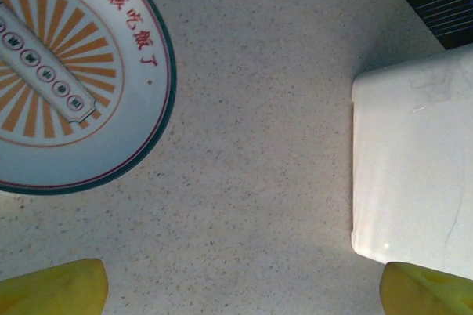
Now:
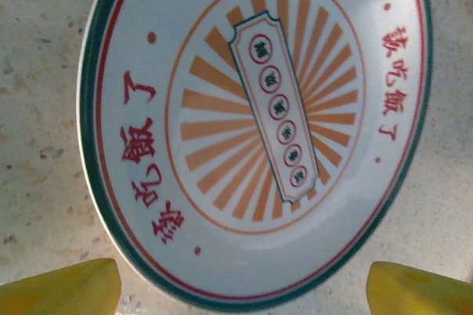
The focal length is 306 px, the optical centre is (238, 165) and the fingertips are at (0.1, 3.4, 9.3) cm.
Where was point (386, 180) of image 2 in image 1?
[162, 95]
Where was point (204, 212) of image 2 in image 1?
out of view
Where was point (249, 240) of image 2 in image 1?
[48, 151]
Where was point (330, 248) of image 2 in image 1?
[127, 149]
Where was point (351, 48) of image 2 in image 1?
[82, 11]
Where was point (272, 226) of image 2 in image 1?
[67, 140]
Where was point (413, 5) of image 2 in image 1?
out of view
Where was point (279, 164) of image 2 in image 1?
[52, 96]
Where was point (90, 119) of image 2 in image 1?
out of view
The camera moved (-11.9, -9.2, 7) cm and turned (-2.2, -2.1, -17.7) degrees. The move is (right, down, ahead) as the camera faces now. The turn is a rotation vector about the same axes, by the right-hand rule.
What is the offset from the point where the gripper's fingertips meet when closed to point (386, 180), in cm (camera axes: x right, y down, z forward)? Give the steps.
Same point in image 1: (162, 95)
Lens distortion: small
Without the rotation = (162, 95) rotated by (2.2, 2.1, 17.7) degrees = (200, 65)
Shift in x = 200 - 386 = -186 px
Pixels from centre = 200 - 238 = -38 px
Depth = (focal length × move right - pixels from centre × move ahead) / shift = (306 × (-11.9) - (-38) × 7) / (-186) = (-3641.4 - (-266)) / (-186) = -3375.4 / (-186) = 18.1 cm
Right of the camera = (x - centre x) × depth / focal length = (386 - 238) × 18.1 / 306 = 8.8 cm
Down from the camera = (y - centre y) × depth / focal length = (180 - 165) × 18.1 / 306 = 0.9 cm
From the fingertips = (right, down, depth) - fingertips = (8.8, 0.9, 18.1) - (0.1, 3.4, 9.3) = (8.7, -2.5, 8.8) cm
Between the fingers? no
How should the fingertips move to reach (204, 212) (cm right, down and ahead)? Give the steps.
Same point in image 1: out of view, so can't triangulate
Estimated depth ≈ 12.6 cm
Right of the camera = (x - centre x) × depth / focal length = (204 - 238) × 12.6 / 306 = -1.4 cm
Down from the camera = (y - centre y) × depth / focal length = (212 - 165) × 12.6 / 306 = 1.9 cm
From the fingertips = (right, down, depth) - fingertips = (-1.4, 1.9, 12.6) - (0.1, 3.4, 9.3) = (-1.5, -1.5, 3.3) cm
Between the fingers? no
